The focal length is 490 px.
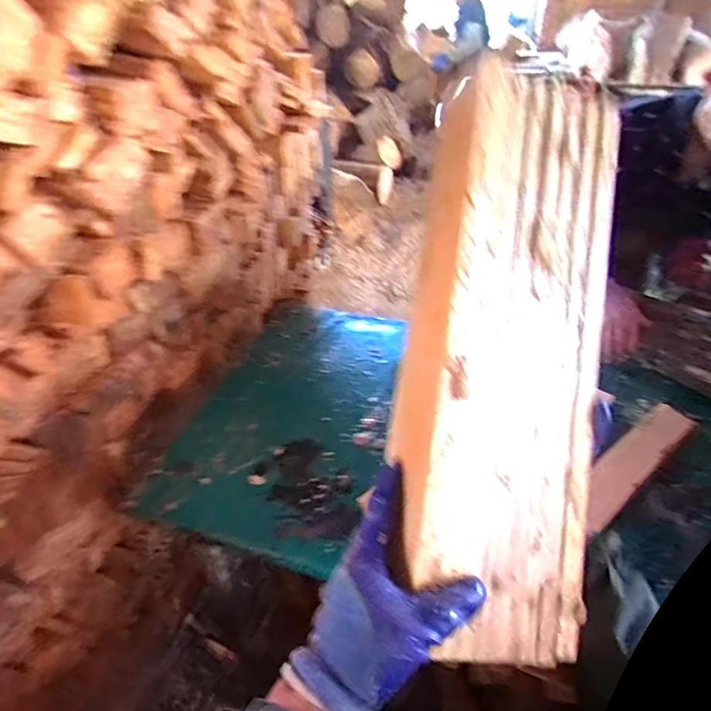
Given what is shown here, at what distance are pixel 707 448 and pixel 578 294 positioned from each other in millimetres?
666

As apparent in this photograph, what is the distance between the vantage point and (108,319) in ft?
2.697

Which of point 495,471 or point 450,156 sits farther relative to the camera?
point 450,156

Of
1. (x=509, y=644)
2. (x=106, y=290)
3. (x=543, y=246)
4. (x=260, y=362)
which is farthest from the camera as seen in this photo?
(x=260, y=362)

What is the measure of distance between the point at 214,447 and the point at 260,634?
67.1cm

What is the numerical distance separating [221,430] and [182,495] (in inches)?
6.29

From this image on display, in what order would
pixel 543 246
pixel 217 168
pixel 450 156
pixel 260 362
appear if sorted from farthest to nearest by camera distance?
1. pixel 260 362
2. pixel 217 168
3. pixel 450 156
4. pixel 543 246

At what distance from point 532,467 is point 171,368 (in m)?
0.856

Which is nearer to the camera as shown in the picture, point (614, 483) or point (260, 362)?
point (614, 483)

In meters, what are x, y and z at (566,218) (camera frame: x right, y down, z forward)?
(0.190, -0.123, 0.444)

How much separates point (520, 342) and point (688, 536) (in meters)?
0.599

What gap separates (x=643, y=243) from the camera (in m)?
1.235

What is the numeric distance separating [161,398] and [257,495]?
1.133 feet

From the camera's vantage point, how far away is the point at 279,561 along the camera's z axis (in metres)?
0.746

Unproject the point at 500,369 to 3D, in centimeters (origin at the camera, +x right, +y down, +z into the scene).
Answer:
(11.5, 1.1, 39.2)

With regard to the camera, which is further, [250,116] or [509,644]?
[250,116]

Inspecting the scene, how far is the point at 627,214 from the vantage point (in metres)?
1.159

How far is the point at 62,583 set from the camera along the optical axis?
889 millimetres

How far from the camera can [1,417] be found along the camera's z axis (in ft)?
2.204

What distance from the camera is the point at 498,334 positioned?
0.400 meters

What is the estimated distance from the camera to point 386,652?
30.7cm

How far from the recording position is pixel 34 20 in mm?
580

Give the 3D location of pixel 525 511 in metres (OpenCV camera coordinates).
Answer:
(0.132, 0.122, 0.385)
